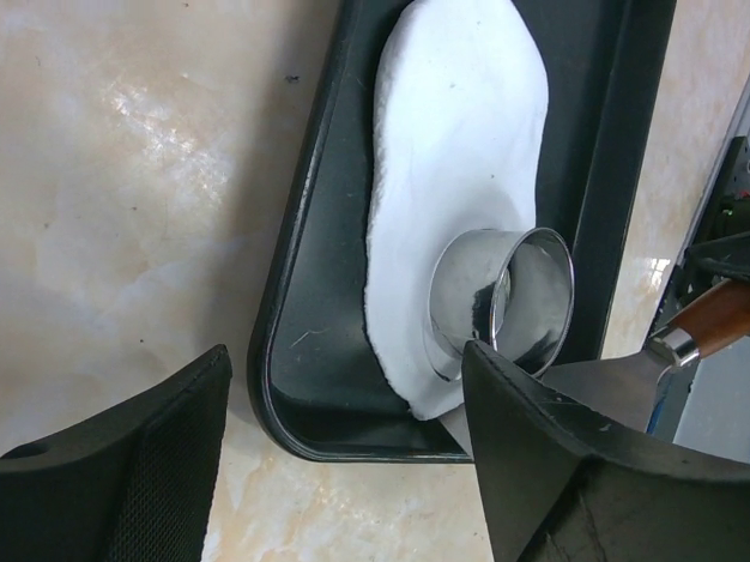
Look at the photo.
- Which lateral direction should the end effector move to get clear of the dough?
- left
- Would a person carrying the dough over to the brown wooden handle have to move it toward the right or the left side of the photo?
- right
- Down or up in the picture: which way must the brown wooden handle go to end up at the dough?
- up
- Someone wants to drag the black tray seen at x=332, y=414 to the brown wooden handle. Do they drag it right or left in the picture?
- right
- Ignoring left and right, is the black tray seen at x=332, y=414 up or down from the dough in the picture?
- down
